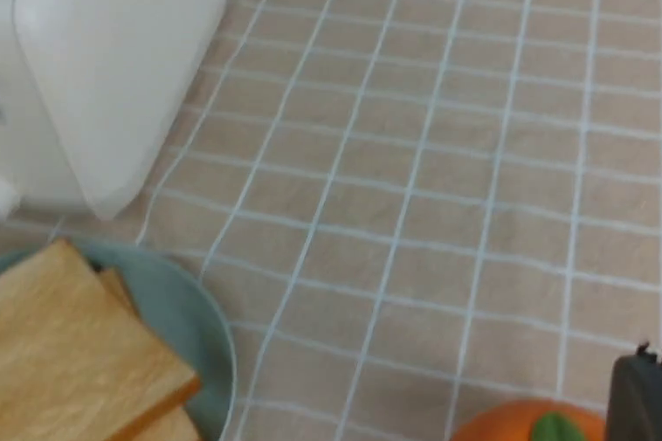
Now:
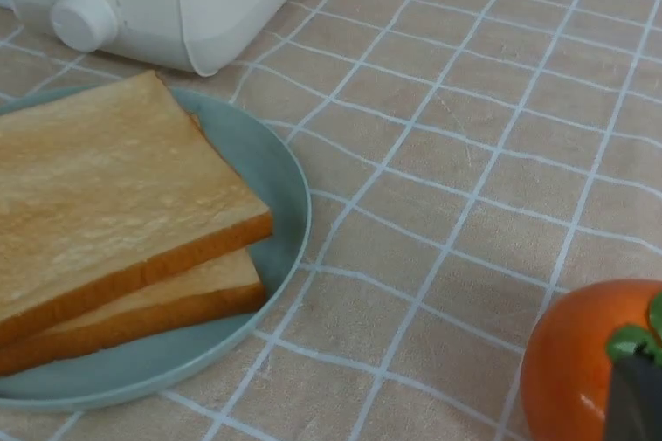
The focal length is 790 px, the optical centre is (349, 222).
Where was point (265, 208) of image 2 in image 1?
[191, 372]
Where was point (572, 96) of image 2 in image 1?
[454, 168]
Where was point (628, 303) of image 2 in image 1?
[514, 434]
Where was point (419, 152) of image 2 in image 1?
[325, 256]
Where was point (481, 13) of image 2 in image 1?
[360, 88]
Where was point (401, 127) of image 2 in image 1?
[305, 232]
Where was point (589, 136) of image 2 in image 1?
[473, 212]
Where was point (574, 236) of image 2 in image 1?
[471, 323]
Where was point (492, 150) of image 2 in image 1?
[390, 242]
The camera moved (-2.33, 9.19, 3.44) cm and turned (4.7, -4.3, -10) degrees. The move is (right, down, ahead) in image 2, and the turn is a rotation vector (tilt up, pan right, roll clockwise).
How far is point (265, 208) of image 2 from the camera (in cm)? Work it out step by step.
In image 1: (191, 372)
Lens distortion: small
With the camera's turn undone = (191, 372) rotated by (-4.7, 4.3, 10) degrees = (220, 413)
Parallax in y = 413 − 208 = 205 px
Pixels from centre = 413 − 222 = 191 px
Depth = (focal length × move down − pixels from centre × move ahead) ÷ parallax = (790 × 9.19 − 191 × 3.44) ÷ 205 = (7260.1 − 657.04) ÷ 205 = 6603.06 ÷ 205 = 32.2 cm
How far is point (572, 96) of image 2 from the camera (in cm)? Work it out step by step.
In image 1: (454, 168)
Lens distortion: small
With the camera's turn undone = (454, 168) rotated by (-4.7, 4.3, 10) degrees = (517, 257)
Parallax in y = 257 − 96 = 161 px
Pixels from centre = 257 − 222 = 35 px
Depth = (focal length × move down − pixels from centre × move ahead) ÷ parallax = (790 × 9.19 − 35 × 3.44) ÷ 161 = (7260.1 − 120.4) ÷ 161 = 7139.7 ÷ 161 = 44.3 cm
